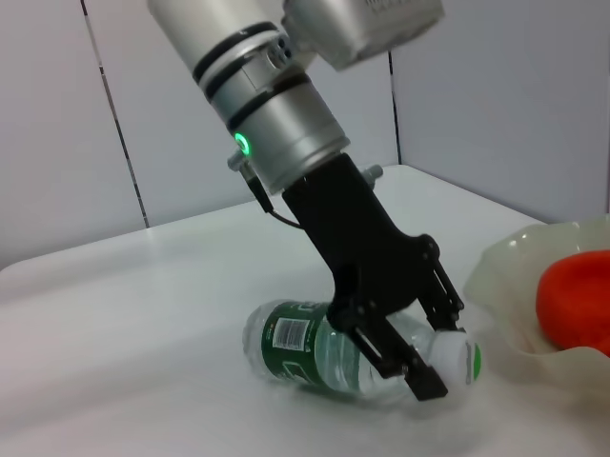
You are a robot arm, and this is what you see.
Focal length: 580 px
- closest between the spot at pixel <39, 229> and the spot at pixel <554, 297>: The spot at pixel <554, 297>
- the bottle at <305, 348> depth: 39 cm
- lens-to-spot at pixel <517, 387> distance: 40 cm
